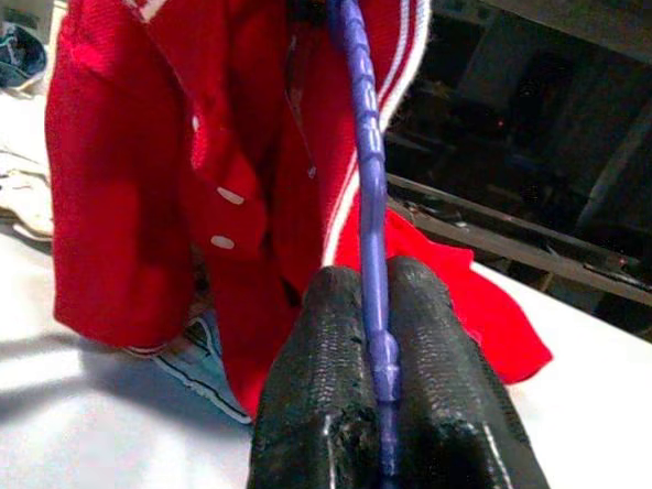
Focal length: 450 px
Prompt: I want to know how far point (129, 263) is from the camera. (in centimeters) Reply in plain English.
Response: The range from the camera to point (129, 263) is 21.3 centimeters.

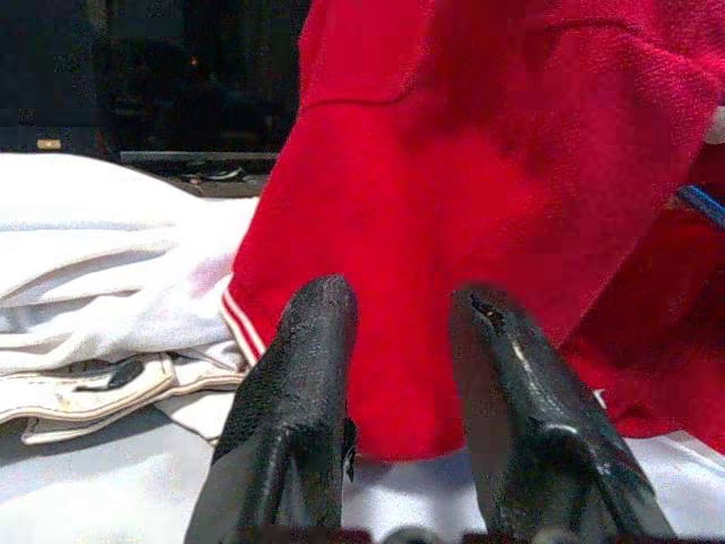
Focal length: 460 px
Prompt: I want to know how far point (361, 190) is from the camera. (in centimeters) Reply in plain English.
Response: The range from the camera to point (361, 190) is 17.1 centimeters.

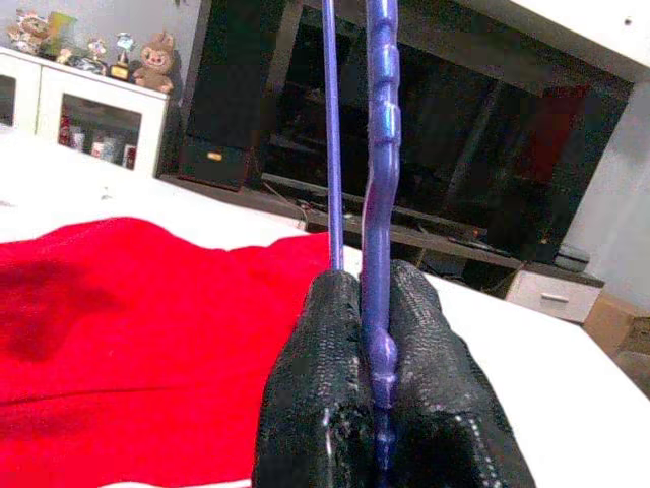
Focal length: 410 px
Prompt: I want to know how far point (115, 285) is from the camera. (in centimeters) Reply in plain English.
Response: The range from the camera to point (115, 285) is 22.5 centimeters.

